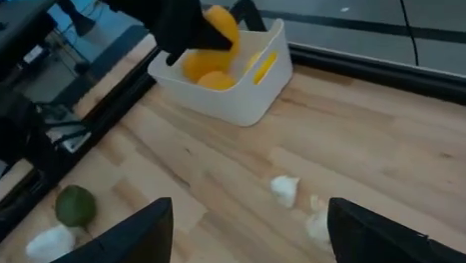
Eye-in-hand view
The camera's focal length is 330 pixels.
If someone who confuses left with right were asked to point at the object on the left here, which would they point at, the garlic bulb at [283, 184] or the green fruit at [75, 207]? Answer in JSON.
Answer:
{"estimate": "the garlic bulb"}
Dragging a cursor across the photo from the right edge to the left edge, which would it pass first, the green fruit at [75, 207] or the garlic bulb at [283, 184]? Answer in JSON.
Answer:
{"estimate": "the garlic bulb"}
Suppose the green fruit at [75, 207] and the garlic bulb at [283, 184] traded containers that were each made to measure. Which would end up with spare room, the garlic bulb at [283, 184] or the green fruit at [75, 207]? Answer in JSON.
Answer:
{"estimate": "the garlic bulb"}
